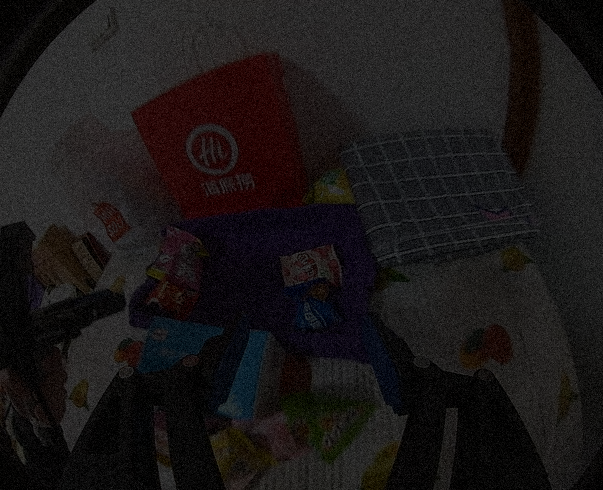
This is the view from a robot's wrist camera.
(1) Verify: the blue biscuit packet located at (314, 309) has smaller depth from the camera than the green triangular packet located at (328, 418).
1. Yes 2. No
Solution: 2. No
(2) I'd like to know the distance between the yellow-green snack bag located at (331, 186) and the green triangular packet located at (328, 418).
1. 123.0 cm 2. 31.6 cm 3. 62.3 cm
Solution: 2. 31.6 cm
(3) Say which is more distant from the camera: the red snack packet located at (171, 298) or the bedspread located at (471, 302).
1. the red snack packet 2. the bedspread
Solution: 1. the red snack packet
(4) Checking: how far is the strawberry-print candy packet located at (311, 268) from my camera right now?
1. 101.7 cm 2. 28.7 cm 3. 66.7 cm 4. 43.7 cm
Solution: 2. 28.7 cm
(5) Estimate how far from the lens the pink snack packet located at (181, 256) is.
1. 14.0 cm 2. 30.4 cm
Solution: 2. 30.4 cm
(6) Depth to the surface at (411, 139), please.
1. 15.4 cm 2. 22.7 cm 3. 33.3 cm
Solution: 3. 33.3 cm
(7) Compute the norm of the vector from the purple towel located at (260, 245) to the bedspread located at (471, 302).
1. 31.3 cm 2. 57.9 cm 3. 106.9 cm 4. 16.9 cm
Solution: 1. 31.3 cm
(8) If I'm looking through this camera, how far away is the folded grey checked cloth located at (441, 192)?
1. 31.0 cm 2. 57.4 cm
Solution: 1. 31.0 cm
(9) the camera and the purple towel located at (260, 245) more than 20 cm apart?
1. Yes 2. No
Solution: 1. Yes
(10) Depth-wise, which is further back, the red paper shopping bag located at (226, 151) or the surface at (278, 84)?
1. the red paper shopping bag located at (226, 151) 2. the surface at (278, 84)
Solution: 1. the red paper shopping bag located at (226, 151)
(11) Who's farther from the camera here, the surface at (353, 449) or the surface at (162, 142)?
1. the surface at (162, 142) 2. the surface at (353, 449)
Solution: 1. the surface at (162, 142)
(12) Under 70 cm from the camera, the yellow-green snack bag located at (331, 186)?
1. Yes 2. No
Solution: 1. Yes
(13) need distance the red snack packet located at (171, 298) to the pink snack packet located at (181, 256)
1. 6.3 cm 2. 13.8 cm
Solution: 1. 6.3 cm
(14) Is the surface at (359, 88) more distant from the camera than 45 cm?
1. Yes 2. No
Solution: 2. No
